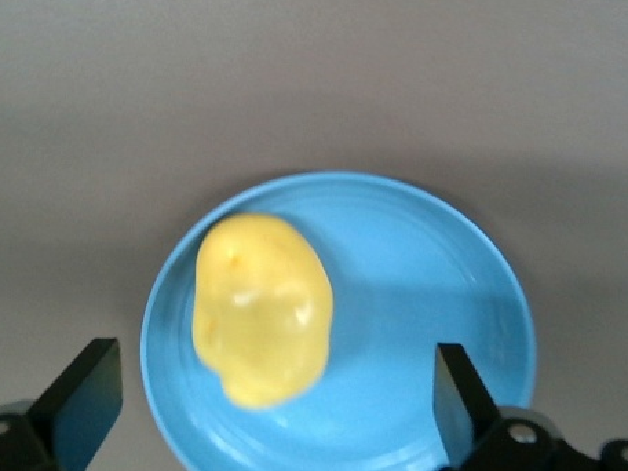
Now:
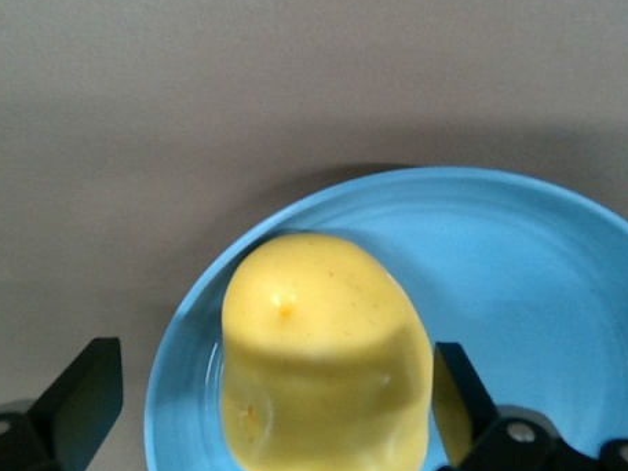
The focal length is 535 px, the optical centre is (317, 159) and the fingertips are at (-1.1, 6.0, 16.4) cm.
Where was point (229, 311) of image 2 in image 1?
[199, 262]
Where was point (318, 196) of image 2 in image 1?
[264, 187]
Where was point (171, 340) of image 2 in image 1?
[160, 284]
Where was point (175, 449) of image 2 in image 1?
[161, 360]
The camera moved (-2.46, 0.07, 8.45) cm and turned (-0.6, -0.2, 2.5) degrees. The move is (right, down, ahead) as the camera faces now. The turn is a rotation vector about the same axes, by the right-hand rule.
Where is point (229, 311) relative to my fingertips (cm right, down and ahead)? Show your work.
Same point in image 1: (199, 262)
Lens distortion: small
Without the rotation = (199, 262) rotated by (0.6, 0.2, -2.5) degrees = (206, 261)
Disparity in y = 261 - 311 = -50 px
Pixels from centre = 261 - 159 = 102 px
Depth = (focal length × move down - pixels from centre × move ahead) / disparity = (535 × 0.07 - 102 × 8.45) / (-50) = (37.45 - 861.9) / (-50) = -824.45 / (-50) = 16.5 cm
Right of the camera = (x - centre x) × depth / focal length = (229 - 317) × 16.5 / 535 = -2.7 cm
Down from the camera = (y - centre y) × depth / focal length = (311 - 159) × 16.5 / 535 = 4.7 cm
From the fingertips = (right, down, depth) - fingertips = (-2.7, 4.7, 16.5) - (-1.1, 6.0, 16.4) = (-1.6, -1.3, 0.1) cm
If I closed now, would that point be between the fingertips? maybe
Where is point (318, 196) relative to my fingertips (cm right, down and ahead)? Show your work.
Same point in image 1: (264, 187)
Lens distortion: small
Without the rotation = (264, 187) rotated by (0.6, 0.2, -2.5) degrees = (267, 184)
Disparity in x = 267 - 318 = -51 px
Pixels from centre = 267 - 317 = -50 px
Depth = (focal length × move right - pixels from centre × move ahead) / disparity = (535 × (-2.46) - (-50) × 8.45) / (-51) = (-1316.1 - (-422.5)) / (-51) = -893.6 / (-51) = 17.5 cm
Right of the camera = (x - centre x) × depth / focal length = (318 - 317) × 17.5 / 535 = 0.0 cm
Down from the camera = (y - centre y) × depth / focal length = (196 - 159) × 17.5 / 535 = 1.2 cm
From the fingertips = (right, down, depth) - fingertips = (0.0, 1.2, 17.5) - (-1.1, 6.0, 16.4) = (1.1, -4.8, 1.1) cm
If I closed now, would that point be between the fingertips? no
